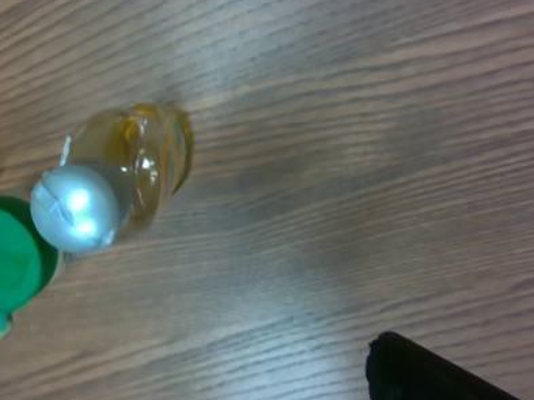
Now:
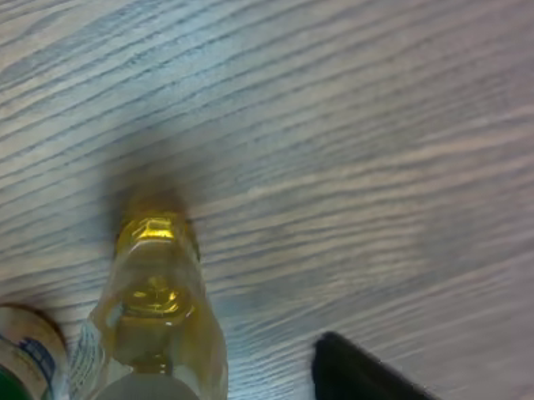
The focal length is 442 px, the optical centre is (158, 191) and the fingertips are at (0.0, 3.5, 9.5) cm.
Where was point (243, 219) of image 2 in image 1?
[232, 113]
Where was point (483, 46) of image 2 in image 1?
out of view
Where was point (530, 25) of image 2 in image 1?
out of view
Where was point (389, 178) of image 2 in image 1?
[362, 79]
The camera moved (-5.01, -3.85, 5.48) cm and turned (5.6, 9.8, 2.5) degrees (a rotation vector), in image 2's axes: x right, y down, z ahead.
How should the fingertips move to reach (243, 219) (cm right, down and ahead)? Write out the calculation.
Match in image 1: (232, 113)
Lens distortion: small
Corrected for the turn = (232, 113) rotated by (-5.6, -9.8, -2.5) degrees = (153, 156)
Shift in x = 153 - 243 = -90 px
Pixels from centre = 153 - 158 = -5 px
Depth = (focal length * move right - pixels from centre * move ahead) / shift = (442 * (-5.01) - (-5) * 5.48) / (-90) = (-2214.42 - (-27.4)) / (-90) = -2187.02 / (-90) = 24.3 cm
Right of the camera = (x - centre x) * depth / focal length = (243 - 158) * 24.3 / 442 = 4.7 cm
Down from the camera = (y - centre y) * depth / focal length = (219 - 191) * 24.3 / 442 = 1.5 cm
From the fingertips = (right, down, depth) - fingertips = (4.7, 1.5, 24.3) - (0.0, 3.5, 9.5) = (4.7, -2.0, 14.8) cm
Between the fingers? no
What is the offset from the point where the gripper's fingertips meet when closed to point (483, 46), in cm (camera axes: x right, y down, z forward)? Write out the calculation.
Match in image 1: out of view, so can't triangulate
Depth: about 22.8 cm
Right of the camera: about 17.0 cm
Down from the camera: about -7.5 cm
From the fingertips = (right, down, depth) - fingertips = (17.0, -7.5, 22.8) - (0.0, 3.5, 9.5) = (17.0, -11.0, 13.3) cm
Between the fingers? no
